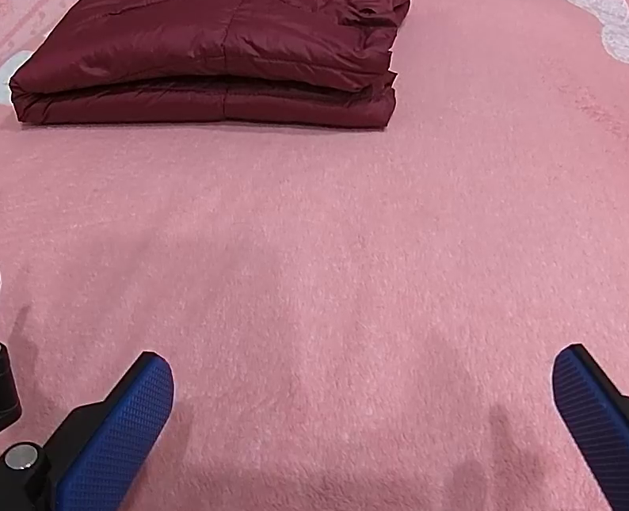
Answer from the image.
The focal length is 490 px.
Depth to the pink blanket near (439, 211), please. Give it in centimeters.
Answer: The depth is 21.7 cm.
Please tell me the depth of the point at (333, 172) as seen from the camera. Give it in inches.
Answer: It's 9.4 in away.
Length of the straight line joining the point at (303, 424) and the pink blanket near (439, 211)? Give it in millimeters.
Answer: The distance is about 118 mm.
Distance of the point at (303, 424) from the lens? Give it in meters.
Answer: 0.146 m, roughly.
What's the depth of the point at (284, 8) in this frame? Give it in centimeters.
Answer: The point at (284, 8) sits about 26.0 cm away.
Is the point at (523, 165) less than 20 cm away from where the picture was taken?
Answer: No
